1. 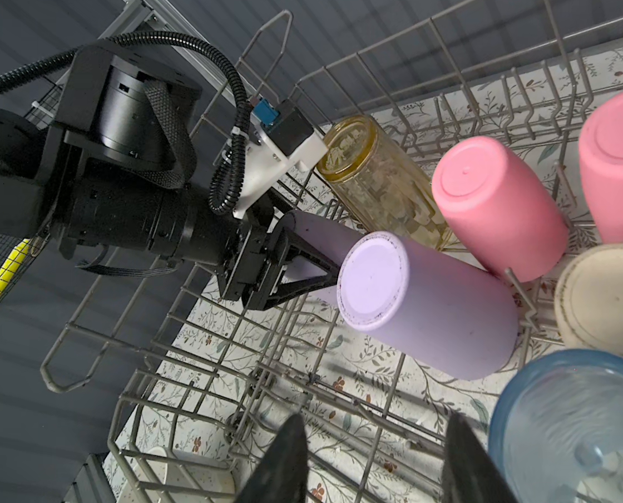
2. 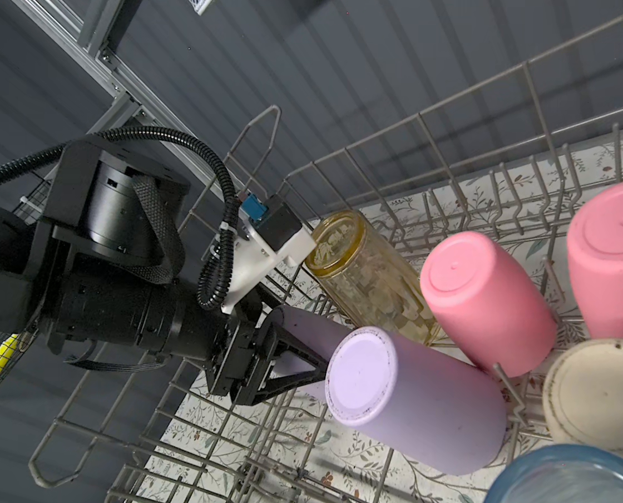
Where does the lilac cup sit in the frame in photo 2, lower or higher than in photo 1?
lower
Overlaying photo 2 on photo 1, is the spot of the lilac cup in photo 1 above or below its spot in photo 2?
above
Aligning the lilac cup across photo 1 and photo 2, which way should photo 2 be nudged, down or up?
up
